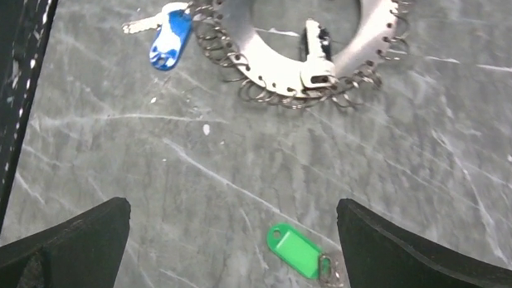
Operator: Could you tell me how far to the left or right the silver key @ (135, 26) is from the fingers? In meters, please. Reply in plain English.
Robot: The horizontal offset in the image from the tool tip to the silver key @ (135, 26) is 0.079 m left.
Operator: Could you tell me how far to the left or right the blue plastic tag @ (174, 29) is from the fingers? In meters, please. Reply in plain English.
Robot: The horizontal offset in the image from the tool tip to the blue plastic tag @ (174, 29) is 0.048 m left.
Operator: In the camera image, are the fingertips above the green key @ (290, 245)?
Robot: Yes.
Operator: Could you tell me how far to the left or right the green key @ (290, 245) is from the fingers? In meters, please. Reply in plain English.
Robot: The horizontal offset in the image from the tool tip to the green key @ (290, 245) is 0.038 m right.
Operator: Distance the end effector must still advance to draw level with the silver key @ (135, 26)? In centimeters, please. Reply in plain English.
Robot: To be level with the silver key @ (135, 26), the gripper must still advance 17.8 cm.
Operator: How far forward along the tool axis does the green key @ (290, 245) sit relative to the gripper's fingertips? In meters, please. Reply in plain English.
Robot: Along the gripper's pointing direction, the green key @ (290, 245) lies ahead of the fingertips by 0.039 m.
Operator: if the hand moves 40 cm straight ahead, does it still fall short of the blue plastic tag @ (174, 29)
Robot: no
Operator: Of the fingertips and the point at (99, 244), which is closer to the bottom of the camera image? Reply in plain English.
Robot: The point at (99, 244) is nearer the bottom of the camera image than the fingertips.
